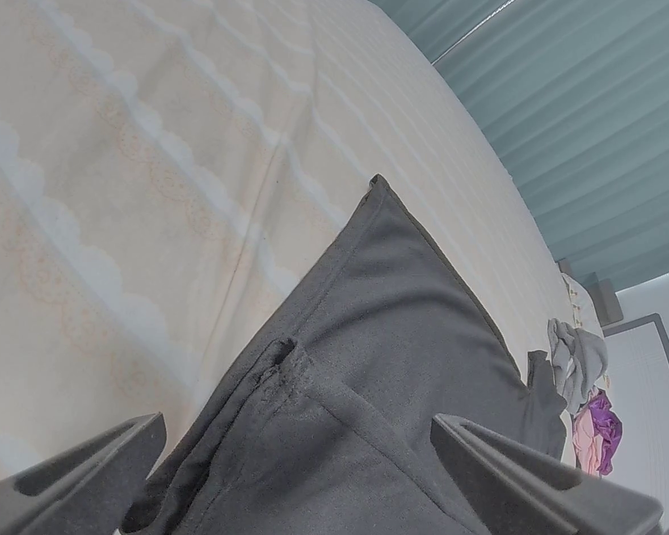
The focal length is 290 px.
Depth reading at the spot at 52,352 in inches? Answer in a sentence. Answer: Its depth is about 3.1 inches.
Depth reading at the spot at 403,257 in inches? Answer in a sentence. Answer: Its depth is about 9.9 inches.
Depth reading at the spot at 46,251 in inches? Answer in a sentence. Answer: Its depth is about 3.4 inches.
